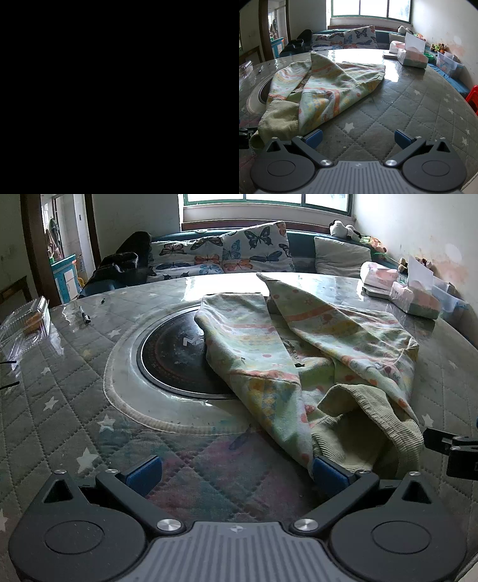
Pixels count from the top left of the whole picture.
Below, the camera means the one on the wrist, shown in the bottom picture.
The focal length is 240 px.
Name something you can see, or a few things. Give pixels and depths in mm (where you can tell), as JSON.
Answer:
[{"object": "black hob", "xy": [176, 359], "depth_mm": 271}, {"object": "pale green patterned garment", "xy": [287, 356], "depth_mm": 244}, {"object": "clear plastic box", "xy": [25, 324]}, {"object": "pen", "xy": [85, 317], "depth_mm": 375}, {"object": "round quilted table", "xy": [62, 384], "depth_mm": 239}]

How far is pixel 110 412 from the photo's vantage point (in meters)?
0.20

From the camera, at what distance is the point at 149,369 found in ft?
0.84

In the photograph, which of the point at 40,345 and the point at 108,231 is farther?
the point at 108,231

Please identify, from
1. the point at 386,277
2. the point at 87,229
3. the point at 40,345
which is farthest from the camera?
the point at 87,229

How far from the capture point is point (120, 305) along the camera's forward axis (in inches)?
16.78

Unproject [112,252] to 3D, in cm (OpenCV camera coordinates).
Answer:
(-111.7, -123.3, 160.0)

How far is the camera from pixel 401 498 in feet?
0.20

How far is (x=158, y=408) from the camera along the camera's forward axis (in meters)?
0.21

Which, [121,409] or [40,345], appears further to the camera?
[40,345]

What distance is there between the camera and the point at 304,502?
14.1cm

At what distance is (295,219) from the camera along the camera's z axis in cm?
213.2

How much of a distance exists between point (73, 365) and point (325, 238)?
215.3cm

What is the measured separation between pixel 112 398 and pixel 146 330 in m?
0.15

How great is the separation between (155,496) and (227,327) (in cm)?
22.4

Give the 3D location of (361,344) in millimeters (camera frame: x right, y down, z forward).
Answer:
(160, -60, 275)

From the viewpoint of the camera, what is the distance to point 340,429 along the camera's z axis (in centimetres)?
16.8

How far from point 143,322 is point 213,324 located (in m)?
0.16
